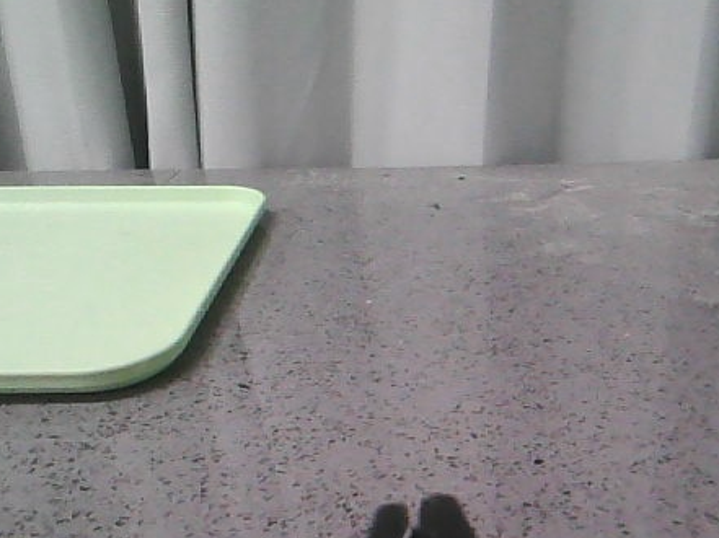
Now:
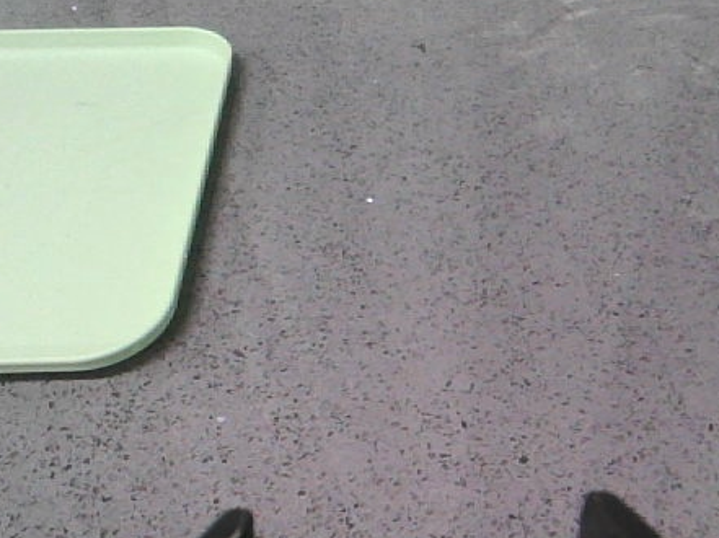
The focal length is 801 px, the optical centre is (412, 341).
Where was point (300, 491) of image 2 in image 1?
[295, 483]
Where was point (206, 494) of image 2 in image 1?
[193, 485]
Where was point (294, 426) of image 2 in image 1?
[294, 436]
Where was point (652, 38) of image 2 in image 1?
[646, 200]
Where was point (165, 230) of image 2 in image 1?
[184, 305]
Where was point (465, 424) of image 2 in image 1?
[475, 435]
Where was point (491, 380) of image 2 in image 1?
[502, 404]
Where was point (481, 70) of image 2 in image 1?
[490, 218]
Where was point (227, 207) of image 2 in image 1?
[246, 294]
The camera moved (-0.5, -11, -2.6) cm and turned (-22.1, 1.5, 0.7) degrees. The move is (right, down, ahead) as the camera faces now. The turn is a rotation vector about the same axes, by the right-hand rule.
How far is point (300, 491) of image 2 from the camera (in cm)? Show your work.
Match in image 1: (295, 483)
Lens distortion: small
With the camera's turn undone = (295, 483) rotated by (22.1, -1.5, -0.7) degrees = (272, 172)
Shift in y = 172 - 491 = -319 px
Pixels from centre = 172 - 341 = -169 px
Depth = (focal length · move down - pixels from centre · move ahead) / shift = (801 · (-11) - (-169) · (-2.6)) / (-319) = (-8811 - 439.4) / (-319) = -9250.4 / (-319) = 29.0 cm
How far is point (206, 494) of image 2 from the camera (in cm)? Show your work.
Match in image 1: (193, 485)
Lens distortion: small
With the camera's turn undone = (193, 485) rotated by (22.1, -1.5, -0.7) degrees = (169, 175)
Shift in y = 175 - 494 = -319 px
Pixels from centre = 175 - 341 = -166 px
Depth = (focal length · move down - pixels from centre · move ahead) / shift = (801 · (-11) - (-166) · (-2.6)) / (-319) = (-8811 - 431.6) / (-319) = -9242.6 / (-319) = 29.0 cm
